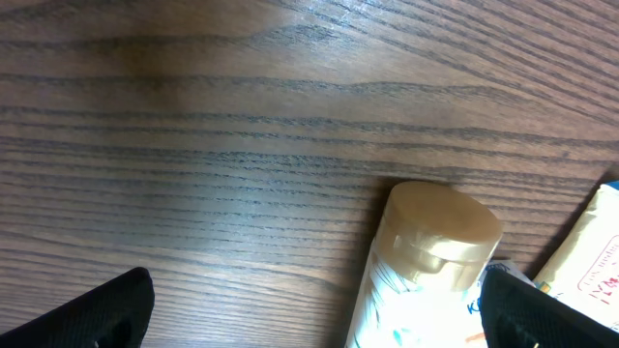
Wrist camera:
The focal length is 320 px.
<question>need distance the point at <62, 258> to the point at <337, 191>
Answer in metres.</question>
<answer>0.137</answer>
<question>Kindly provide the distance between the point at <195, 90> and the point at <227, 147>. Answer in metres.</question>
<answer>0.026</answer>
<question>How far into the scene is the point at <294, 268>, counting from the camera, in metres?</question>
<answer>0.175</answer>
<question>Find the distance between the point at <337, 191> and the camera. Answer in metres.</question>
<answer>0.153</answer>
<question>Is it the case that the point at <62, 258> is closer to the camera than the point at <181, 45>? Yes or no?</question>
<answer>No.</answer>
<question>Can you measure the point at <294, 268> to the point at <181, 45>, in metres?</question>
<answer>0.122</answer>
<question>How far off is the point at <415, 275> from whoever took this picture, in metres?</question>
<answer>0.125</answer>
